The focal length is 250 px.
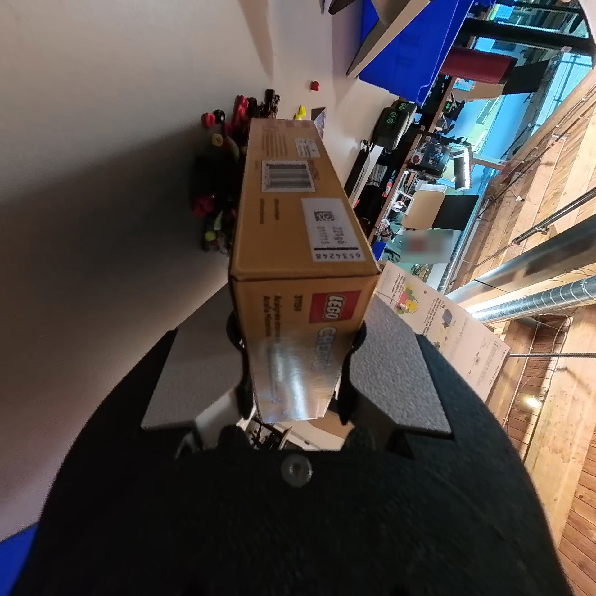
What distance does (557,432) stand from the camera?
2.604m

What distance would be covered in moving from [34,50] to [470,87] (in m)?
3.095

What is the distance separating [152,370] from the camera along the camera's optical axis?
7.6 cm

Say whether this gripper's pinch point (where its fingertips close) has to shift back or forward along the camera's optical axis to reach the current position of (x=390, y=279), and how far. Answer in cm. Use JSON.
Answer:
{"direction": "forward", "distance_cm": 32.1}

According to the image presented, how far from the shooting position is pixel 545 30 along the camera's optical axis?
1.050 metres

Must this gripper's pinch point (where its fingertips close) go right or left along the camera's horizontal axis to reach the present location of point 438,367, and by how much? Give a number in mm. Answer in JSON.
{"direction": "right", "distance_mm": 44}

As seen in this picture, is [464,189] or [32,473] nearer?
[32,473]

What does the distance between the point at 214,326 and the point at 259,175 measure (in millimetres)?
67

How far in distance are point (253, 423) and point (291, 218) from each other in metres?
4.945

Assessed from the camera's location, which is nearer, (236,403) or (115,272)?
(236,403)

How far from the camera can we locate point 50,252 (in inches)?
4.67

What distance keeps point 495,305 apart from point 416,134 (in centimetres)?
311.3

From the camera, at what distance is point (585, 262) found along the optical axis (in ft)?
8.856

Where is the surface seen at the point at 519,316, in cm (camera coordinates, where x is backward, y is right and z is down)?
(-331.6, 294.1, 24.1)

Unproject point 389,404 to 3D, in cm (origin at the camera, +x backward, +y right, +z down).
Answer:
(-6.6, 2.4, 2.8)

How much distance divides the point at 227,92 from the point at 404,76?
0.291 meters

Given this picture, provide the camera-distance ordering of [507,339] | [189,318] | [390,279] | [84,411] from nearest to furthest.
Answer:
[189,318], [84,411], [390,279], [507,339]

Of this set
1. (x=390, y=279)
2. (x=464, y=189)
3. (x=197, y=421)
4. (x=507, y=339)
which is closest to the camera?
(x=197, y=421)

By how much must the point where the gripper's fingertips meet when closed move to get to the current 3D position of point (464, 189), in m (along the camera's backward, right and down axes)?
(-1.814, 1.308, -0.841)

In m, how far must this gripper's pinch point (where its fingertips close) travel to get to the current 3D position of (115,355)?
0.145

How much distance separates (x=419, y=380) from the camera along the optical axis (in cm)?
7.3

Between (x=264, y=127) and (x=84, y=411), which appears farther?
(x=84, y=411)

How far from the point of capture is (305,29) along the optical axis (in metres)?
0.218

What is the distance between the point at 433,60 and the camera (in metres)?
0.298

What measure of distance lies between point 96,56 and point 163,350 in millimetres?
127

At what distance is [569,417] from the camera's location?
261.0cm

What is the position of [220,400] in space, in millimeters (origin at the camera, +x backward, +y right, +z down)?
(-67, -21, 27)
